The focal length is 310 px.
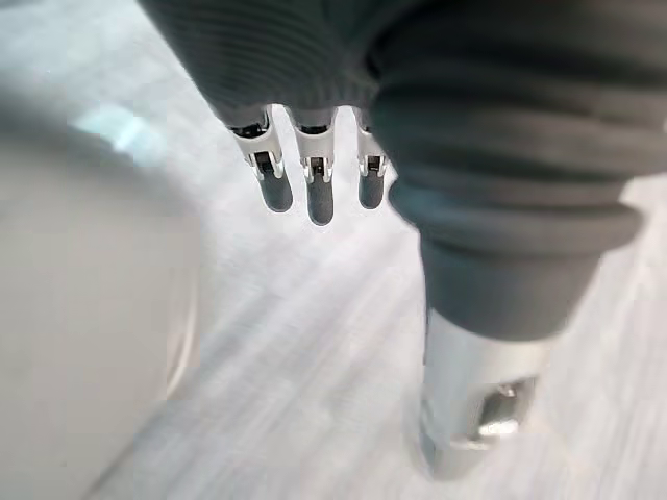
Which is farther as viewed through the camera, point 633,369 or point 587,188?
point 633,369

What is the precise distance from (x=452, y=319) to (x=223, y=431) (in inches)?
19.11

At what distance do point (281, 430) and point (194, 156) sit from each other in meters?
0.447

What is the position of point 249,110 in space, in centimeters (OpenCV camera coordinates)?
(-3.0, -4.5, 9.6)

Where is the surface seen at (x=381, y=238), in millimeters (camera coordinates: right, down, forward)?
(68, -38, 588)

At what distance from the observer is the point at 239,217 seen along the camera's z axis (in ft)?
1.711

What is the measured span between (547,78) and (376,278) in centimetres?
53.3

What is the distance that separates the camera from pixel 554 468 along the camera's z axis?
0.748 meters

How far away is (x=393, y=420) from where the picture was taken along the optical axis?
0.544 metres

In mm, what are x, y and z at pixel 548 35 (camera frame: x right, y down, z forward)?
(25, -27, 39)

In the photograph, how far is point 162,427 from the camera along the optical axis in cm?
42.1

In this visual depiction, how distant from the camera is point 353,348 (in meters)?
0.529

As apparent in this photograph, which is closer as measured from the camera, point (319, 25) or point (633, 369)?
point (319, 25)

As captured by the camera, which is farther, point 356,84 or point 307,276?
point 307,276

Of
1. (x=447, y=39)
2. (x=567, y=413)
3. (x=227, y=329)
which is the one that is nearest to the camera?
(x=447, y=39)

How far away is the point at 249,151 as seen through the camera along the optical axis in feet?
0.455

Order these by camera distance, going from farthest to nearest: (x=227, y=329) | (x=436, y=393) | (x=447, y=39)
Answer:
(x=227, y=329) > (x=436, y=393) > (x=447, y=39)

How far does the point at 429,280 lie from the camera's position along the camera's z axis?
7.0 centimetres

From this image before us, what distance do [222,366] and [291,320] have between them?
11.7 cm

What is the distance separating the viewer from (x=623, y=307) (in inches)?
39.18

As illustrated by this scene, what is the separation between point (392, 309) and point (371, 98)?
1.754ft

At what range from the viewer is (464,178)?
0.053 metres

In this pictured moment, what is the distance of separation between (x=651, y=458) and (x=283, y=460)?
1271 millimetres
